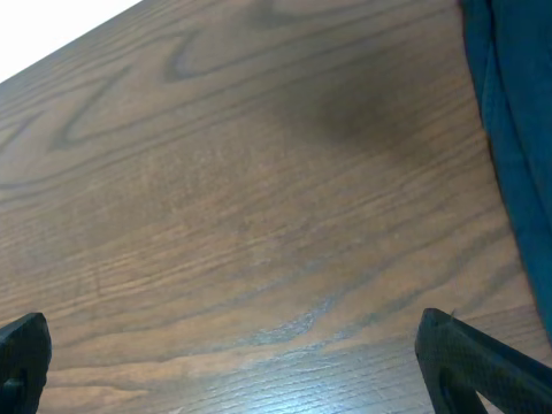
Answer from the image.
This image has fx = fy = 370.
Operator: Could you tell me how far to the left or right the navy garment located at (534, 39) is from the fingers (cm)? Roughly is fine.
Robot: 19 centimetres right.
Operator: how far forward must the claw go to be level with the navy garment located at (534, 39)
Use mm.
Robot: 185 millimetres from the fingertips.
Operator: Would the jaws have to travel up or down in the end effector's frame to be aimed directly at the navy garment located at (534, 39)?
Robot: Move up.
